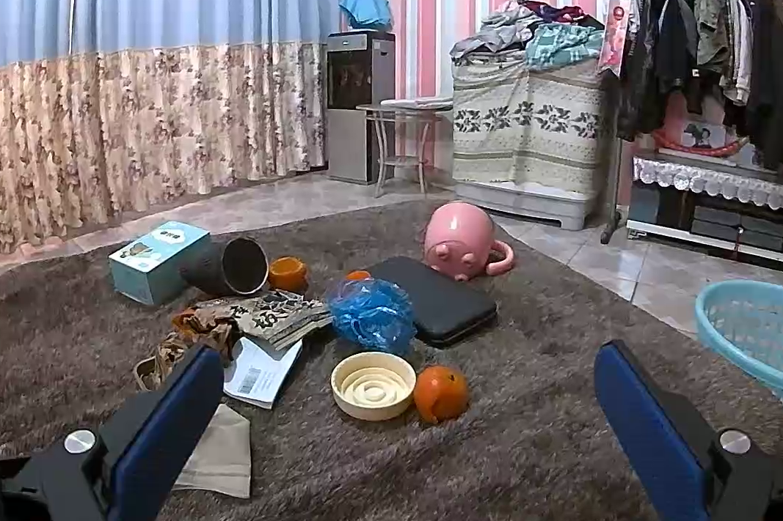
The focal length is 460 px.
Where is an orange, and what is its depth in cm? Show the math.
Location: (441, 394)
Edge pixels: (413, 399), (467, 385)
Apparent size = sqrt((467 - 413)^2 + (399 - 385)^2) = 56 px
True size: about 3.7 cm
Depth = focal length * true size / apparent size = 460 * 3.7 / 56 = 30.4 cm
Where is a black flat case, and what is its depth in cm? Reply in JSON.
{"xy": [443, 301], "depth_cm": 42.5}
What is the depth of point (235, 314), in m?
0.367
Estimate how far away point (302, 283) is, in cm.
47.2
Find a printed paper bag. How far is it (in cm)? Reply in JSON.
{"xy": [274, 315], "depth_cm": 36.9}
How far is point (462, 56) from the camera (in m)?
2.200
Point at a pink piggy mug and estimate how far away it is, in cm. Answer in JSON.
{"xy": [459, 239], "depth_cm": 48.3}
